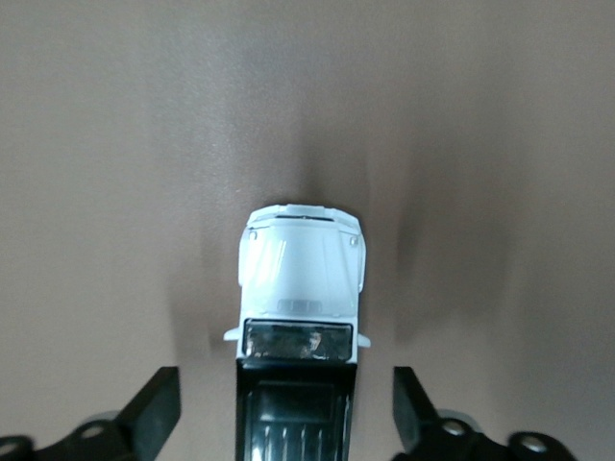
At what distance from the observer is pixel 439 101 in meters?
0.156

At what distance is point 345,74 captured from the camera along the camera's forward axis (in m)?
0.154

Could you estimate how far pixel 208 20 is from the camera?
149 mm

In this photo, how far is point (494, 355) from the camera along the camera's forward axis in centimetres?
17.9

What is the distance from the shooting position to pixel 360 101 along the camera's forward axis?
15.6 centimetres

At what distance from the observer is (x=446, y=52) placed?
15.3 centimetres

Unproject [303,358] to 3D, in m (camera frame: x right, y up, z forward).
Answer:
(-0.003, -0.045, 0.134)

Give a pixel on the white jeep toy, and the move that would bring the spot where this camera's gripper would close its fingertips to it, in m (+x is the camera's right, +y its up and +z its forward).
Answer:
[299, 297], offset (0.006, 0.038, -0.022)

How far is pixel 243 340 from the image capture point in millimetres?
139

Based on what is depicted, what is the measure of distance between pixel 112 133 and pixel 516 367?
21.5cm

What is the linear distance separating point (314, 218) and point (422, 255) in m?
0.058

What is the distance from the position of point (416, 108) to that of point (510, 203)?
0.196ft

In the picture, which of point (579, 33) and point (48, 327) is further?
point (48, 327)

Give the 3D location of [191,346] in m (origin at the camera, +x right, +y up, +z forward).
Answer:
(-0.056, -0.053, 0.176)

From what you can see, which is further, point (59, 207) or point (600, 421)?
point (600, 421)

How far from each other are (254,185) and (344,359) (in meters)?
0.081

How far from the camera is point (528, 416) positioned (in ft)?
0.607
